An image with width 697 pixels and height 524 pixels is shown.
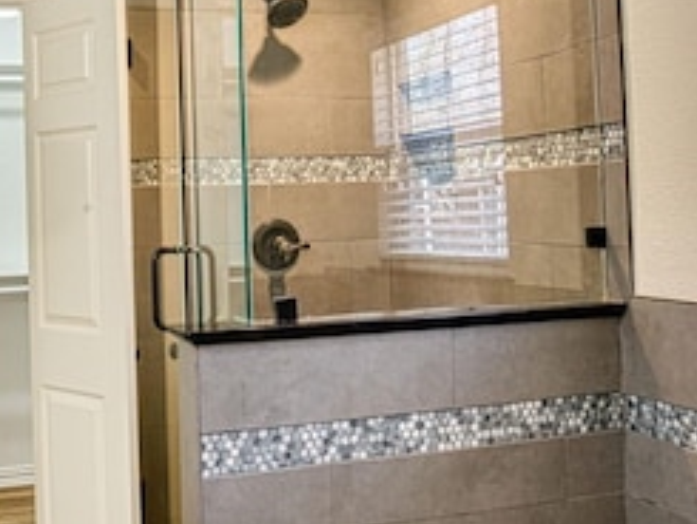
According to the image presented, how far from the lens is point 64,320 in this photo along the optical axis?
271 centimetres

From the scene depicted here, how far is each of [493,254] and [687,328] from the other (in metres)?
0.55

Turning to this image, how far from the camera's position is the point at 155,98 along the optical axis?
113 inches

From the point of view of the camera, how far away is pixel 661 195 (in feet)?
7.14

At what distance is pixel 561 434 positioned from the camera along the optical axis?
7.65 ft

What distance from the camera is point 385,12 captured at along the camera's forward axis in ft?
8.86

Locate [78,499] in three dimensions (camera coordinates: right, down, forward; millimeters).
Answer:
(-879, 762, 2721)

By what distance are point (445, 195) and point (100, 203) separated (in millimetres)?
1056

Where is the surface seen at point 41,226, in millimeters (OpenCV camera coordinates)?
(-1039, -116, 2735)

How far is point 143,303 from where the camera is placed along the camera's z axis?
2.87 m

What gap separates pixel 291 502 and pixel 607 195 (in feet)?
3.63

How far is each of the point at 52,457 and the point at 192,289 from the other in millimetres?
944

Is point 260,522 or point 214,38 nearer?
point 260,522

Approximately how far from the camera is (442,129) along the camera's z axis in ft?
8.77

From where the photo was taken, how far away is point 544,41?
7.99ft

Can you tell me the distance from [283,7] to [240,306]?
989 mm

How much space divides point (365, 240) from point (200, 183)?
0.52m

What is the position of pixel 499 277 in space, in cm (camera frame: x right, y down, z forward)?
(39, 3, 250)

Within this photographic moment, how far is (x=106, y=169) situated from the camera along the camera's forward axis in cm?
255
